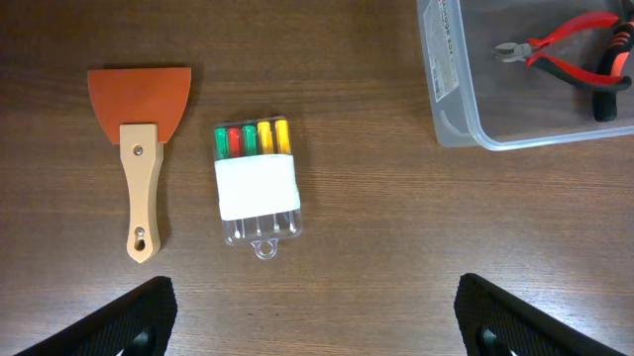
Please identify which of the matt orange blade and the container seen at 259,193 is closest to the gripper fingertips. Answer in a sentence.
=> Of the matt orange blade and the container seen at 259,193, the fingers are closer to the container.
Are the gripper fingertips closer than 0.54 m to the wooden handle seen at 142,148?
=> yes
